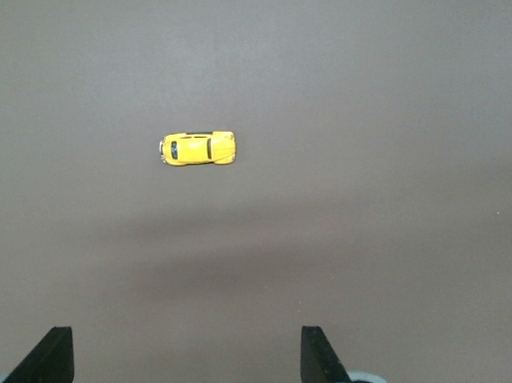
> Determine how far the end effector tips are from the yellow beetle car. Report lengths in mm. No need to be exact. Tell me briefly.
My estimate: 411 millimeters.
